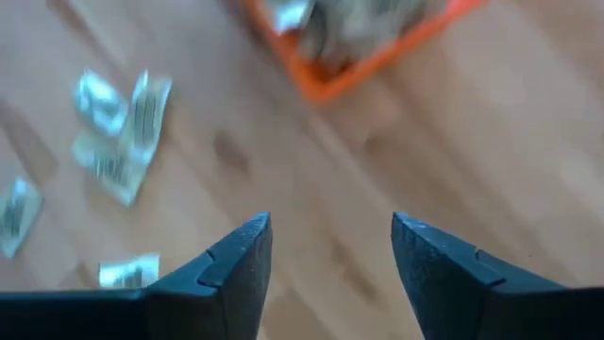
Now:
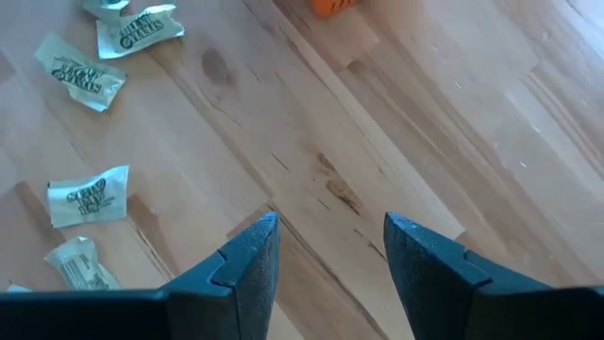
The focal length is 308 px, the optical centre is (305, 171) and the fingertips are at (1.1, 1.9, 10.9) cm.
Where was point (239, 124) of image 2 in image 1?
[254, 209]
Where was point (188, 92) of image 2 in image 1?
[203, 178]
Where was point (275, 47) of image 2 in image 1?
[286, 129]
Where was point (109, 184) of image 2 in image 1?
[144, 275]
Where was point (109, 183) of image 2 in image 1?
[144, 274]
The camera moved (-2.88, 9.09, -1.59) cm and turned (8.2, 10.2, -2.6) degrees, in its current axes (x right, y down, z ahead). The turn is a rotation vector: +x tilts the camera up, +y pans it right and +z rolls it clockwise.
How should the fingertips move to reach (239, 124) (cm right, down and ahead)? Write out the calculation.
In image 1: (254, 209)
Lens distortion: small
With the camera's turn undone = (254, 209) rotated by (-8.2, -10.2, 2.6) degrees = (190, 254)
Disparity in y = 254 - 124 = 130 px
Pixels from centre = 254 - 171 = 83 px
Depth = (focal length * move down - pixels from centre * move ahead) / disparity = (308 * 9.09 - 83 * (-1.59)) / 130 = (2799.72 - (-131.97)) / 130 = 2931.69 / 130 = 22.6 cm
Right of the camera = (x - centre x) * depth / focal length = (239 - 305) * 22.6 / 308 = -4.8 cm
Down from the camera = (y - centre y) * depth / focal length = (124 - 171) * 22.6 / 308 = -3.4 cm
From the fingertips = (right, down, depth) - fingertips = (-4.8, -3.4, 22.6) - (1.1, 1.9, 10.9) = (-5.9, -5.3, 11.7) cm
Would the fingertips close on that exact spot? no
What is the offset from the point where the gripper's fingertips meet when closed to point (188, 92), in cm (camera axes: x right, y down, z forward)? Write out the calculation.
In image 1: (203, 178)
Lens distortion: small
With the camera's turn undone = (203, 178) rotated by (-8.2, -10.2, 2.6) degrees = (134, 219)
Disparity in y = 219 - 92 = 127 px
Pixels from centre = 219 - 171 = 48 px
Depth = (focal length * move down - pixels from centre * move ahead) / disparity = (308 * 9.09 - 48 * (-1.59)) / 127 = (2799.72 - (-76.32)) / 127 = 2876.04 / 127 = 22.6 cm
Right of the camera = (x - centre x) * depth / focal length = (188 - 305) * 22.6 / 308 = -8.6 cm
Down from the camera = (y - centre y) * depth / focal length = (92 - 171) * 22.6 / 308 = -5.8 cm
From the fingertips = (right, down, depth) - fingertips = (-8.6, -5.8, 22.6) - (1.1, 1.9, 10.9) = (-9.7, -7.7, 11.7) cm
Would the fingertips close on that exact spot? no
